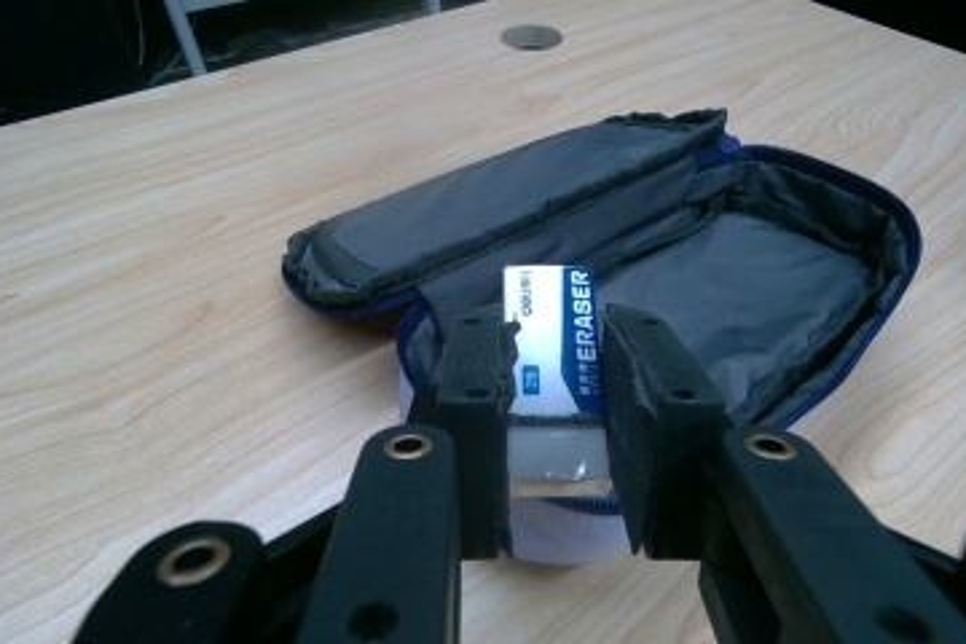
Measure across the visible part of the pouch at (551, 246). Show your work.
True size ≈ 24.4 cm
Edges: (328, 220), (906, 288)
Apparent size = √((906 − 328)² + (288 − 220)²) = 582 px
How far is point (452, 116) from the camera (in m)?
0.38
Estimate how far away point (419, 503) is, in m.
0.06
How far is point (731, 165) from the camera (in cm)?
28.7
